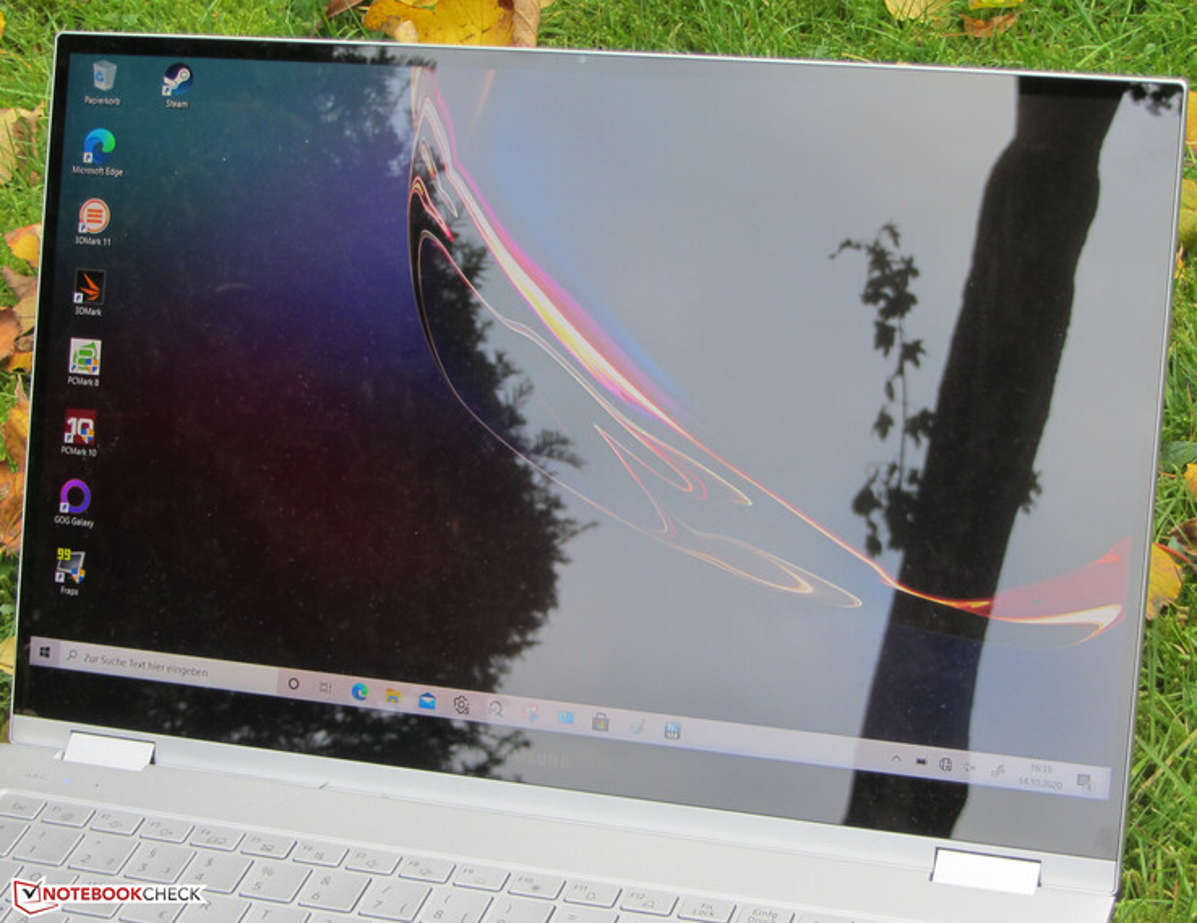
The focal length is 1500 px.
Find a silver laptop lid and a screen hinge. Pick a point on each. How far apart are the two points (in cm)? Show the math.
Silver laptop lid: at (609, 425), depth ≈ 44.2 cm
Screen hinge: at (986, 871), depth ≈ 42.0 cm
Gap in the image plane ≈ 16.4 cm
Depth gap = 44.2 - 42.0 = 2.2 cm
Straight-line distance = sqrt(gap in the image plane^2 + depth gap^2) = sqrt(16.4^2 + 2.2^2) = 16.5 cm
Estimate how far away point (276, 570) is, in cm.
46.1
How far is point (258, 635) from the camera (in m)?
0.461
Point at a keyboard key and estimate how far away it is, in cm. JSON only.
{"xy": [394, 899], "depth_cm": 43.1}
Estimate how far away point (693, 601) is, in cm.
43.6
